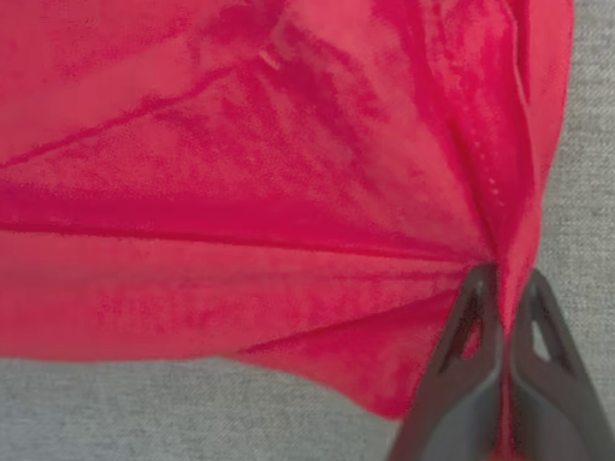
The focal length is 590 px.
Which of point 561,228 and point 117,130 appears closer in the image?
point 561,228

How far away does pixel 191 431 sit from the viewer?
0.544ft

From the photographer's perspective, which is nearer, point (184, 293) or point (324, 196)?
point (324, 196)

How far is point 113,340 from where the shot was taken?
6.45 inches

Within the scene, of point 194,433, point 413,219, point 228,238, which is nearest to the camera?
point 413,219

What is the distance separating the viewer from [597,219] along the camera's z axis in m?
0.122

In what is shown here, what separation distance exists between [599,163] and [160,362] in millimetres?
119

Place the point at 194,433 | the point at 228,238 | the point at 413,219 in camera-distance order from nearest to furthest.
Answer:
the point at 413,219
the point at 228,238
the point at 194,433

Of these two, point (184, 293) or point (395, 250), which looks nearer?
point (395, 250)

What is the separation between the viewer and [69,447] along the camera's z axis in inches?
7.11

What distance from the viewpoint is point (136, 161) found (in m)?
0.146

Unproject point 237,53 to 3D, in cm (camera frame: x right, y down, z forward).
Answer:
(-1.4, -3.8, 13.4)

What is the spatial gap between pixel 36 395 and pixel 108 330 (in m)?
0.034

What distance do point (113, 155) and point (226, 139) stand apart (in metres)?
0.027

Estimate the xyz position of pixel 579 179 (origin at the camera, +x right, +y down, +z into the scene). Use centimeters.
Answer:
(6.0, -1.1, 12.2)

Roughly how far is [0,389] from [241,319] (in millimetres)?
76

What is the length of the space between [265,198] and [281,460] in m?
0.069

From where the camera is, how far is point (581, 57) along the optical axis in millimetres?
120

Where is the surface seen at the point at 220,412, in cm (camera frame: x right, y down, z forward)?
(-2.1, 4.6, 16.2)

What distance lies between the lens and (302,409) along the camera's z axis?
15.4cm

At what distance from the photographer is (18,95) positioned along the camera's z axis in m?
0.158

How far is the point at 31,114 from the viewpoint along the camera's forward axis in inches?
6.07
